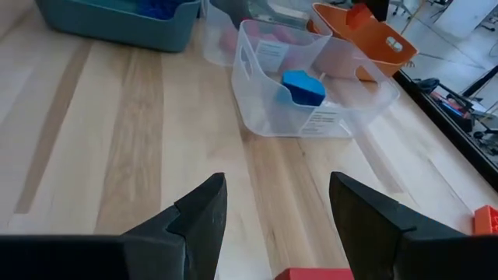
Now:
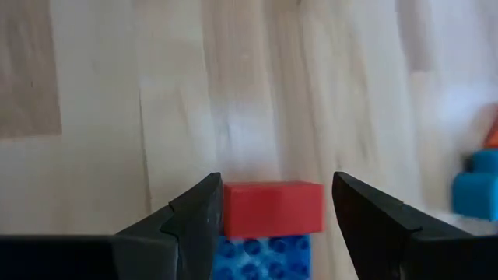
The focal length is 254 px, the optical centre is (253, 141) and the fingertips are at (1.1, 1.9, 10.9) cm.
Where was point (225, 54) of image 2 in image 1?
[264, 185]
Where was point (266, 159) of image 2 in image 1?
[306, 261]
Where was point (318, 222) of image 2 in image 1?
out of view
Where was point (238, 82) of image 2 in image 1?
[274, 202]
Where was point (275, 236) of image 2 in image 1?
out of view
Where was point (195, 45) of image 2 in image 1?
[245, 180]
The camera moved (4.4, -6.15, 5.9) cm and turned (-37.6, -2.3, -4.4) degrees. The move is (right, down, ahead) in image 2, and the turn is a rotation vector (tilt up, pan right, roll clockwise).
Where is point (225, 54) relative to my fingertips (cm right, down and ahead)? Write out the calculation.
Same point in image 1: (264, 185)
Lens distortion: small
With the camera's turn undone = (264, 185) rotated by (37.6, 2.3, 4.4) degrees = (280, 9)
Disparity in x = 280 − 225 = 55 px
Pixels from centre = 280 − 253 = 27 px
Depth = (focal length × move right − pixels from centre × move ahead) ÷ disparity = (254 × 4.4 − 27 × 5.9) ÷ 55 = (1117.6 − 159.3) ÷ 55 = 958.3 ÷ 55 = 17.4 cm
Right of the camera = (x − centre x) × depth ÷ focal length = (225 − 253) × 17.4 ÷ 254 = -1.9 cm
Down from the camera = (y − centre y) × depth ÷ focal length = (54 − 141) × 17.4 ÷ 254 = -6.0 cm
Offset = (right, down, depth) − fingertips = (-1.9, -6.0, 17.4) − (1.1, 1.9, 10.9) = (-3.0, -7.9, 6.5) cm
Is that point where the fingertips would close? no
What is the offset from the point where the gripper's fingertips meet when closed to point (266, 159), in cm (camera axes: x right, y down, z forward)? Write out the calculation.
Same point in image 1: (306, 261)
Lens distortion: small
With the camera's turn undone = (306, 261) rotated by (37.6, 2.3, 4.4) degrees = (310, 90)
Disparity in y = 90 − 159 = -69 px
Pixels from centre = 90 − 141 = -51 px
Depth = (focal length × move down − pixels from centre × move ahead) ÷ disparity = (254 × (-6.15) − (-51) × 5.9) ÷ (-69) = (-1562.1 − (-300.9)) ÷ (-69) = -1261.2 ÷ (-69) = 18.3 cm
Right of the camera = (x − centre x) × depth ÷ focal length = (266 − 253) × 18.3 ÷ 254 = 0.9 cm
Down from the camera = (y − centre y) × depth ÷ focal length = (159 − 141) × 18.3 ÷ 254 = 1.3 cm
Offset = (right, down, depth) − fingertips = (0.9, 1.3, 18.3) − (1.1, 1.9, 10.9) = (-0.2, -0.6, 7.4) cm
Is that point where the fingertips would close? no
